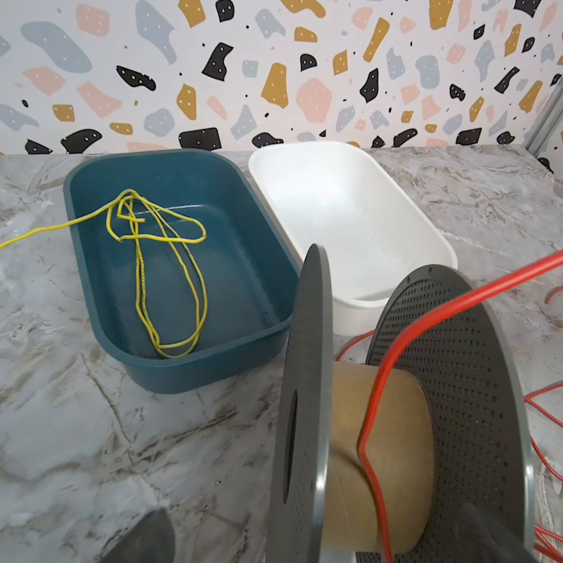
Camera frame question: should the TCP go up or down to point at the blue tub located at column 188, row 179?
Up
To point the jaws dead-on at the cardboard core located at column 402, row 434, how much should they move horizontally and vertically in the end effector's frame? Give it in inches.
Right: 1.6 inches, down: 1.1 inches
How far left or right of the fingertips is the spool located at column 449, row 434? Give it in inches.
Right: 2.2 inches
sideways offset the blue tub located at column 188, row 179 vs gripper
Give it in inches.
Left: 5.5 inches
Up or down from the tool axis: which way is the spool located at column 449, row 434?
Down
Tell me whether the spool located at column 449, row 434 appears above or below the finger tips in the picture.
Above
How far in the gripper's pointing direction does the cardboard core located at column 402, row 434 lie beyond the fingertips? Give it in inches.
2.6 inches
